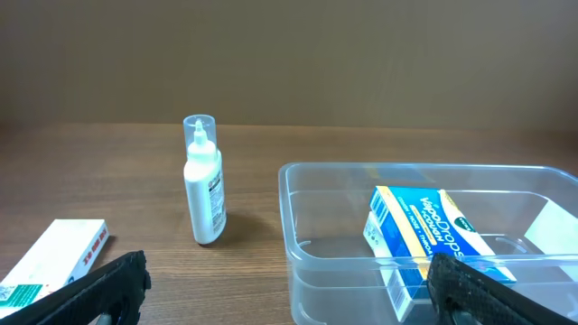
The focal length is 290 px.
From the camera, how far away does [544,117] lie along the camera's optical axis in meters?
0.664

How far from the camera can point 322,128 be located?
24.74 inches

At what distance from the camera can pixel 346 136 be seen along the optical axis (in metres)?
0.602

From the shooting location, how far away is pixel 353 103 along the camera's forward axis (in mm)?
615

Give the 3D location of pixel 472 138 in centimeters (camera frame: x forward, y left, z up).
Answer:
(62.8, -39.4, 5.3)

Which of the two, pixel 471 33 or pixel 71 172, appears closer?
pixel 71 172

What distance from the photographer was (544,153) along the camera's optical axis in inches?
23.04

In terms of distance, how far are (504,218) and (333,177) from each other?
225mm

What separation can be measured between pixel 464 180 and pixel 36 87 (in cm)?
73.6

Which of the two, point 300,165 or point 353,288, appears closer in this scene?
point 353,288

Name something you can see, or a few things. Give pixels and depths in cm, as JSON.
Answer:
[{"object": "container", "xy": [336, 272], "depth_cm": 20.3}, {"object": "box", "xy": [424, 236], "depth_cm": 24.9}]

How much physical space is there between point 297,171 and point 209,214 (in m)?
0.103

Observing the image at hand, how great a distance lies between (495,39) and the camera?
563 millimetres

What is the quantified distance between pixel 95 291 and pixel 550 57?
31.99 inches

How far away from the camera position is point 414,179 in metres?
0.315

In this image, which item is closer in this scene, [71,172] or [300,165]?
[300,165]

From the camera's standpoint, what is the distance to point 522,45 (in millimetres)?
573

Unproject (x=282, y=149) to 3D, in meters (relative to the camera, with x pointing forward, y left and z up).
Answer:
(0.537, 0.015, 0.025)
